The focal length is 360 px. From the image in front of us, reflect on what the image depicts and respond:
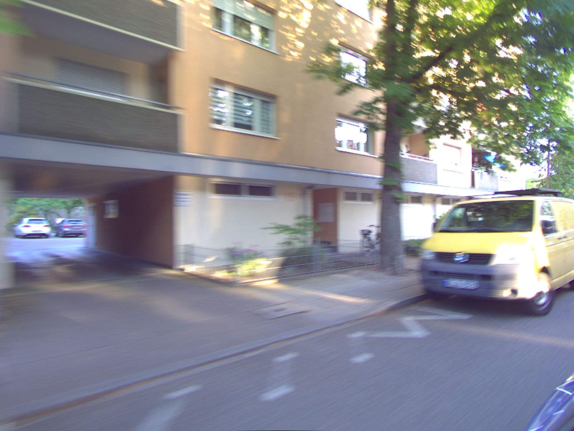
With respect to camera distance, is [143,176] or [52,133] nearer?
[52,133]

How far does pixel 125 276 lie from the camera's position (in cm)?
847

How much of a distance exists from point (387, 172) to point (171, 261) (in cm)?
637

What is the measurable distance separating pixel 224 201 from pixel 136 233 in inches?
155

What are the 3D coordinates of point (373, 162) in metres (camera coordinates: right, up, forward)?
(3.63, 2.15, 14.97)

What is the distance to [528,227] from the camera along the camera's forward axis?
19.3 ft

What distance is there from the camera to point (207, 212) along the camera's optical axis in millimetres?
10158

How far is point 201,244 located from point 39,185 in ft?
22.7

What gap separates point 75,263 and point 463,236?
1091 cm

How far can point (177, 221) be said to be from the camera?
31.4ft

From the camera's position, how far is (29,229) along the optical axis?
25067mm

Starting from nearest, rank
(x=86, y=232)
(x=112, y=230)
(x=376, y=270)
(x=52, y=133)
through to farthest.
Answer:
(x=52, y=133) → (x=376, y=270) → (x=112, y=230) → (x=86, y=232)

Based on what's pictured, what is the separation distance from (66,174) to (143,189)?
7.85 feet

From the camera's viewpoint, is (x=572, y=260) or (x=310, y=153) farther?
(x=310, y=153)

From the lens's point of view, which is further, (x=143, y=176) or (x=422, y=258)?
(x=143, y=176)

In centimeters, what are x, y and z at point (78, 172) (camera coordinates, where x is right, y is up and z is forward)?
(-548, 109, 925)

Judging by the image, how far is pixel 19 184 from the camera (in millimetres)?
11968

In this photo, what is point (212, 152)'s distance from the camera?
33.4 ft

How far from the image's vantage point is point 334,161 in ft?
44.1

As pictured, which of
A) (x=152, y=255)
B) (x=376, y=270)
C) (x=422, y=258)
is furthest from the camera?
(x=152, y=255)

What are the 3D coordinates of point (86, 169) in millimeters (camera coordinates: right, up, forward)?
(-5044, 1114, 8861)

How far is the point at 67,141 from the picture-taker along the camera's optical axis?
23.7 feet

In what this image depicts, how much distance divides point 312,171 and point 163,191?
4.75 metres
